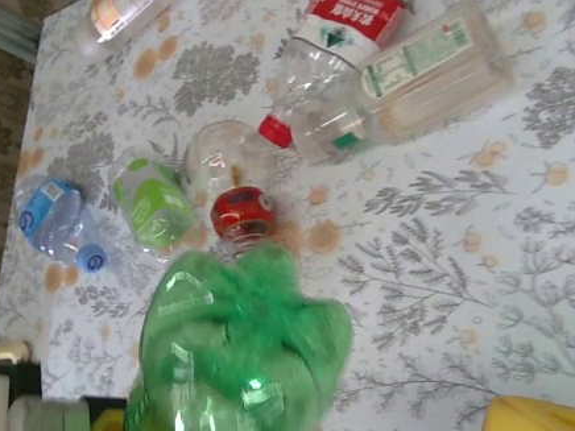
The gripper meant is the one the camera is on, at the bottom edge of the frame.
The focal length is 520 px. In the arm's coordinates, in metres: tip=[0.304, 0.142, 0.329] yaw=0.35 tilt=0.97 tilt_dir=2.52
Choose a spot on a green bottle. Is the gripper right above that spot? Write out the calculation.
Green bottle: pixel (242, 356)
Spot straight below the gripper: (537, 397)
Offset right in the picture ≈ -0.023 m
Offset up in the picture ≈ 0.016 m
Picture right, in the arm's axes = (cos(yaw), sin(yaw)) = (cos(0.35), sin(0.35)) = (0.939, 0.343)
Picture up, in the arm's axes = (-sin(yaw), cos(yaw)) = (-0.343, 0.939)
Move = offset right * picture right + offset up * picture up = -0.023 * (0.939, 0.343) + 0.016 * (-0.343, 0.939) = (-0.027, 0.007) m
New position = tip + move = (0.304, 0.142) + (-0.027, 0.007) = (0.277, 0.149) m
Distance to move = sqrt((-0.027)^2 + 0.007^2) = 0.028 m
Lined up (within 0.02 m)? 0.028 >= 0.02, so no
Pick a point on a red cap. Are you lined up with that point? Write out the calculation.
Red cap: pixel (274, 131)
Spot straight below the gripper: (537, 397)
Offset right in the picture ≈ -0.156 m
Offset up in the picture ≈ 0.228 m
Picture right, in the arm's axes = (cos(yaw), sin(yaw)) = (cos(0.35), sin(0.35)) = (0.939, 0.343)
Picture up, in the arm's axes = (-sin(yaw), cos(yaw)) = (-0.343, 0.939)
Move = offset right * picture right + offset up * picture up = -0.156 * (0.939, 0.343) + 0.228 * (-0.343, 0.939) = (-0.225, 0.161) m
New position = tip + move = (0.304, 0.142) + (-0.225, 0.161) = (0.079, 0.303) m
Distance to move = sqrt((-0.225)^2 + 0.161^2) = 0.277 m
Lined up (within 0.02 m)? 0.277 >= 0.02, so no
